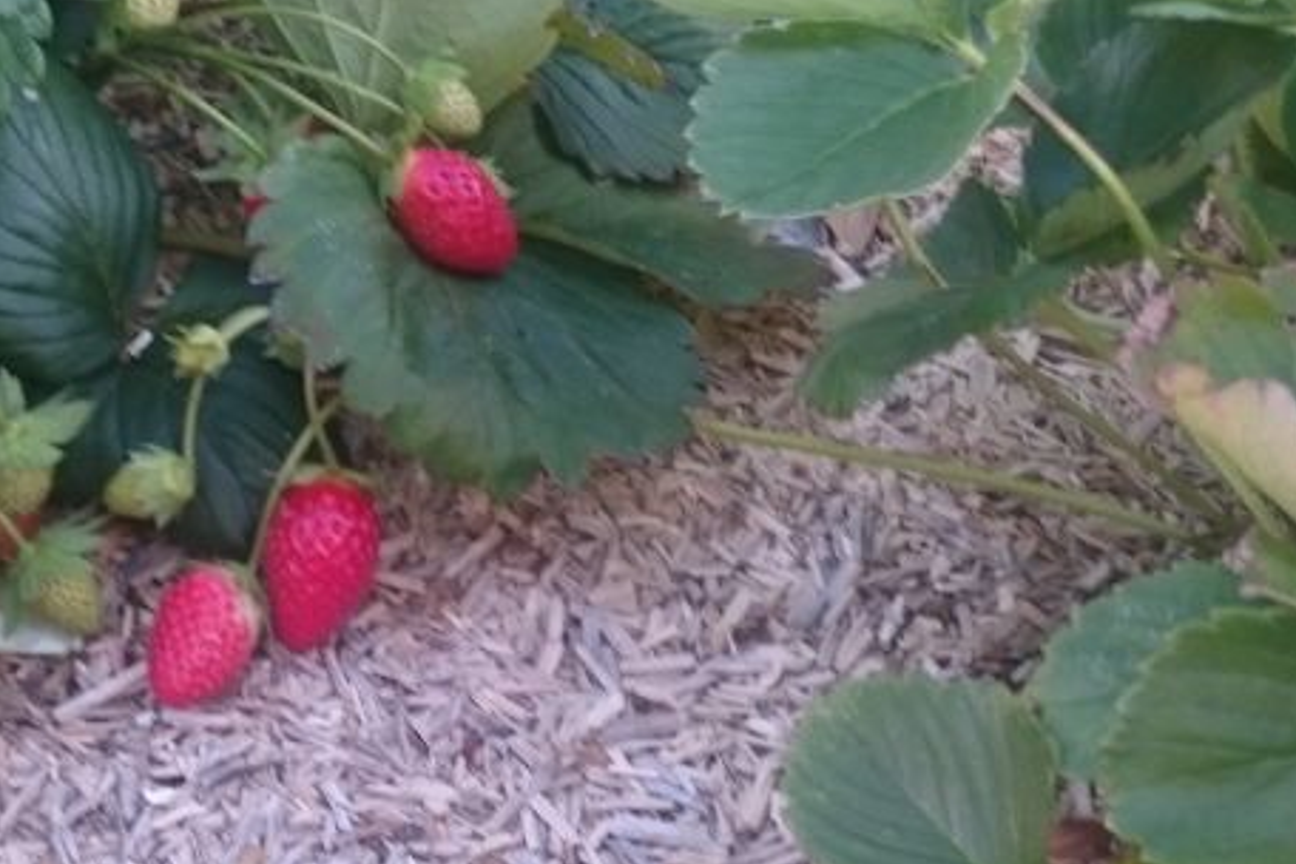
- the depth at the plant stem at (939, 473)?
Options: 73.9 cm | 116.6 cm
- 73.9 cm
